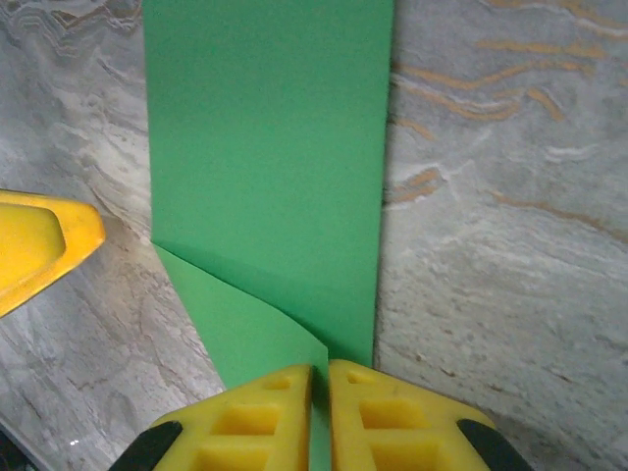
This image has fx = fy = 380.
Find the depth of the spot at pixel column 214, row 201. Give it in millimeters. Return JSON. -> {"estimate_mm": 129}
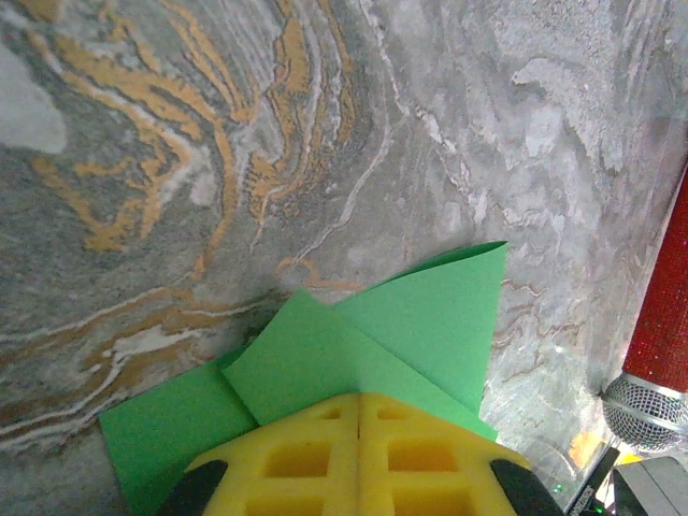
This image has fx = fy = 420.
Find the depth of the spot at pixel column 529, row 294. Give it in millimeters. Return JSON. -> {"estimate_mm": 152}
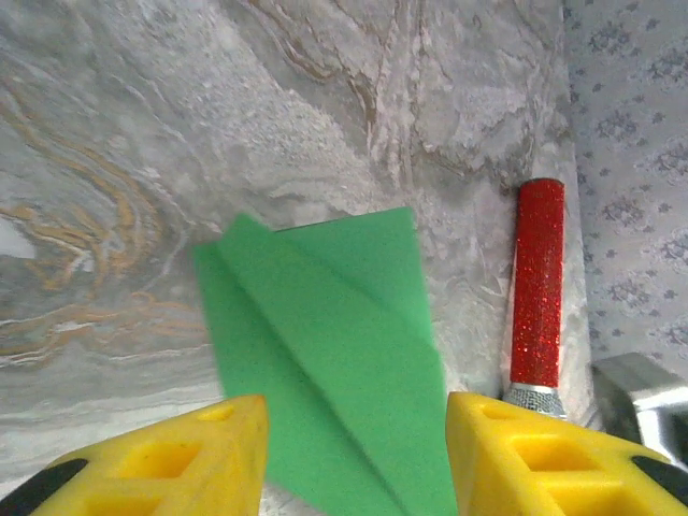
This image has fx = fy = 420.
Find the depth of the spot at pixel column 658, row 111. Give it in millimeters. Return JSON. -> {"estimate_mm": 524}
